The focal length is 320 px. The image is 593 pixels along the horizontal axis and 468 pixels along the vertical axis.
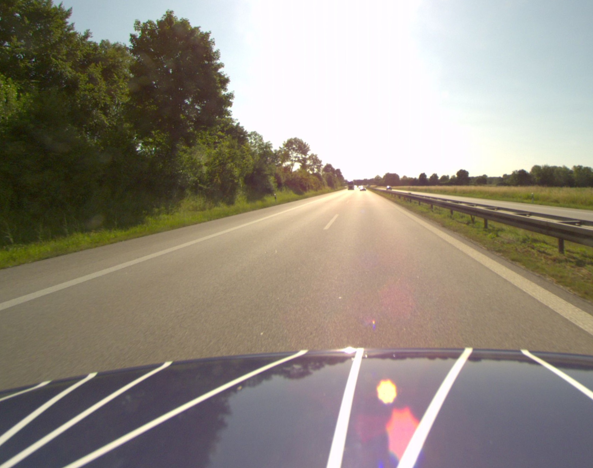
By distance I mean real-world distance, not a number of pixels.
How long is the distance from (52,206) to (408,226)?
13.8m

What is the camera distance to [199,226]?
16078 millimetres

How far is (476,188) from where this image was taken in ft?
171

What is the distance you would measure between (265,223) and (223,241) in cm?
474

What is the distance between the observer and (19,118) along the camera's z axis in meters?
14.7

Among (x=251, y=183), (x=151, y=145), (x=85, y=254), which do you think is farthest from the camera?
(x=251, y=183)

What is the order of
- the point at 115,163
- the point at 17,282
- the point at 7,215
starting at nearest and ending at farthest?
the point at 17,282 → the point at 7,215 → the point at 115,163

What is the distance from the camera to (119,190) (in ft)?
60.9

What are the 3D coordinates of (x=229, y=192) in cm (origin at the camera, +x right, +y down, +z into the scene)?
(-573, -385, 3050)

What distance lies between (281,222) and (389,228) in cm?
599

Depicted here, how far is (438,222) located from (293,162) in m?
47.3

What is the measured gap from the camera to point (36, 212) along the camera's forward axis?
1395 cm

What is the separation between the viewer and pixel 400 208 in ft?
67.6

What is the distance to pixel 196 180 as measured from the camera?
2730 cm

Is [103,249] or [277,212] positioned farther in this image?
[277,212]

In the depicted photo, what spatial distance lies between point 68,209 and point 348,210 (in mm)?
13760

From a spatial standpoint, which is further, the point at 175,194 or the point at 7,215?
the point at 175,194

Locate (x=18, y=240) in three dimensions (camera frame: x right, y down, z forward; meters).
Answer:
(-8.53, 0.07, 12.31)

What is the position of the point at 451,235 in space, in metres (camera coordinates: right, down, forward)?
(4.96, 0.10, 9.57)

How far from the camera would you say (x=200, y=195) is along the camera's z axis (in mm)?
26360

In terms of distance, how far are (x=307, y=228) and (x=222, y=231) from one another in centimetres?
328

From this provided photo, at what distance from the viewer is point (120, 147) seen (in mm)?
18054

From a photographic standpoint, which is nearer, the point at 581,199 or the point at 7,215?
the point at 7,215
